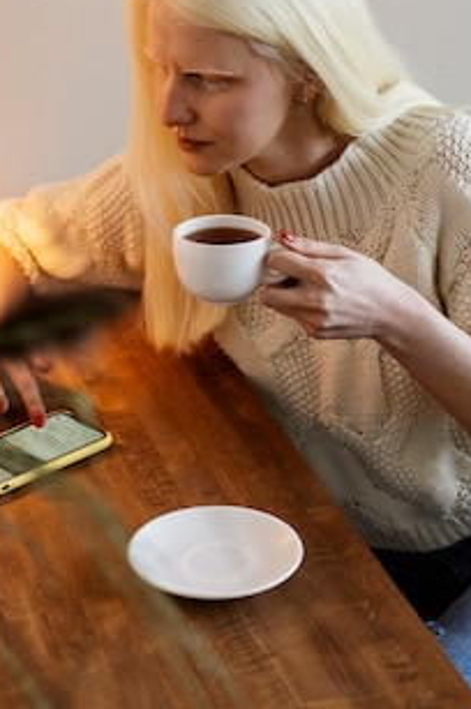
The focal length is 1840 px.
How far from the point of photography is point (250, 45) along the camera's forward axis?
1.77 metres

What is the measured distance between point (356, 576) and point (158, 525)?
184 millimetres

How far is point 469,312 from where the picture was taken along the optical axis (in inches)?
70.5

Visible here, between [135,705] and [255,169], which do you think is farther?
[255,169]

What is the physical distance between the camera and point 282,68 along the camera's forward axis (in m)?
1.80

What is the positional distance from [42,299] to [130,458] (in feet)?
2.54

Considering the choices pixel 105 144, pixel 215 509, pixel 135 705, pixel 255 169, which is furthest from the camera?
pixel 105 144

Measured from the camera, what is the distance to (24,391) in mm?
1833

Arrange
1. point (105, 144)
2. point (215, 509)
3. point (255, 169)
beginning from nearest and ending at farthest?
1. point (215, 509)
2. point (255, 169)
3. point (105, 144)

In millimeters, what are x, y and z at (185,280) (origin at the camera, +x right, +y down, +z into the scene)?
(-45, -67, 1668)

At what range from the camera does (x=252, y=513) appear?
1612 mm

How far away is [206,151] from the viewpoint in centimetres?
182

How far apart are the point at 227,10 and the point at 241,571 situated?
1.80ft

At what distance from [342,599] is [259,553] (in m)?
0.10

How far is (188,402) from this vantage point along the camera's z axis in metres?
1.88

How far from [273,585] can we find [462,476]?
46cm

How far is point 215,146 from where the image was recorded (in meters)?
1.82

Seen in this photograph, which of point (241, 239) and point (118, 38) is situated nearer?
point (241, 239)

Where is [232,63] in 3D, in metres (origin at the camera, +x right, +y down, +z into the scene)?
(0.00, -0.28, 1.78)

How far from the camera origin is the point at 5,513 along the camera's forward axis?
5.43ft

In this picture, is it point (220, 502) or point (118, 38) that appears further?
point (118, 38)

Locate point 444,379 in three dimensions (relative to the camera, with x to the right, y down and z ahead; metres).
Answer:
(0.19, 0.02, 1.70)

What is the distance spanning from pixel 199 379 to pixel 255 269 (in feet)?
1.01
